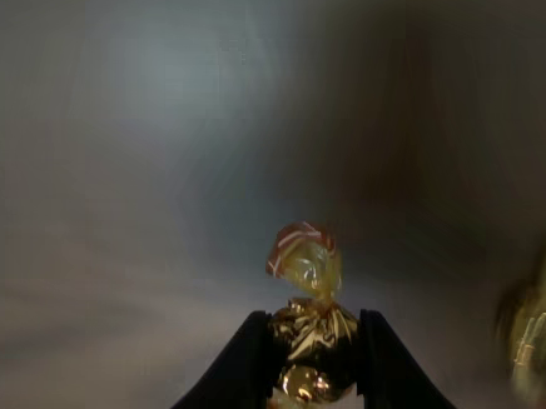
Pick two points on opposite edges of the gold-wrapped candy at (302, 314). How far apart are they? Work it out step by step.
Real size ≈ 1.6 cm
Edges: (274, 315), (350, 313)
Size in the image = √((350 - 274)² + (315 - 313)²) = 76 px
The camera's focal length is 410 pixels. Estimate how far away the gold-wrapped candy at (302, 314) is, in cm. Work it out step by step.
Depth = focal length × real size / size in the image = 410 × 1.6 / 76 = 8.6 cm
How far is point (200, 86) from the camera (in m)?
0.125
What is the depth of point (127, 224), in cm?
13.8
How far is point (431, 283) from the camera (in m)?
0.142
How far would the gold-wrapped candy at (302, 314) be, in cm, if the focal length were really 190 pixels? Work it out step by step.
Depth = focal length × real size / size in the image = 190 × 1.6 / 76 = 4.0 cm
